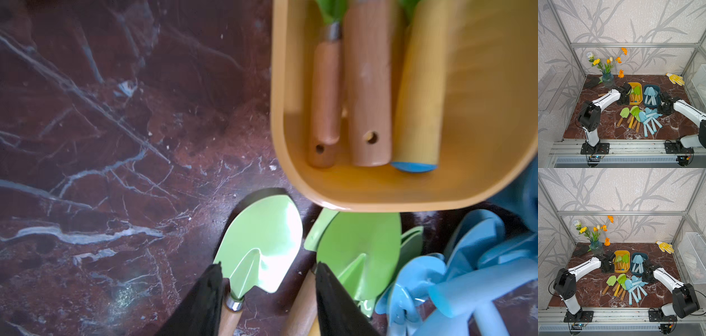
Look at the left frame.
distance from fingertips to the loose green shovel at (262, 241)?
83mm.

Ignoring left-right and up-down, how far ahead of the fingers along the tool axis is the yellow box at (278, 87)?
31mm.

